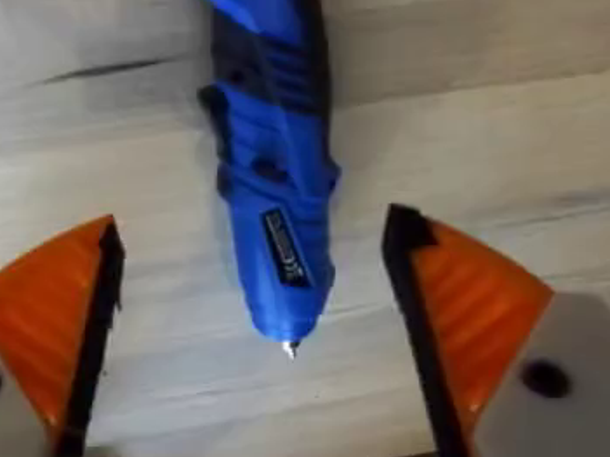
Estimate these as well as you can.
What's the z-distance of pixel (x=489, y=193) from the camera (centimeters)? Just the number.
Answer: 37.4
For this photo, is pixel (x=298, y=428) or pixel (x=150, y=131) closer to the camera?
Answer: pixel (x=150, y=131)
Compute the norm of the vector from pixel (x=198, y=214) to pixel (x=570, y=178). [centimeters] Just the number.
Answer: 21.5
So how much further back is pixel (x=570, y=178) than pixel (x=198, y=214), then (centimeters)? Just the number.
Answer: 5.1
Tell me how far into the scene pixel (x=544, y=205) sits, measured from the camera. [centimeters] Just the number.
Answer: 39.0
What depth would a depth sensor at the camera report for pixel (x=204, y=409) (centimeters)? Just the number.
Answer: 41.6
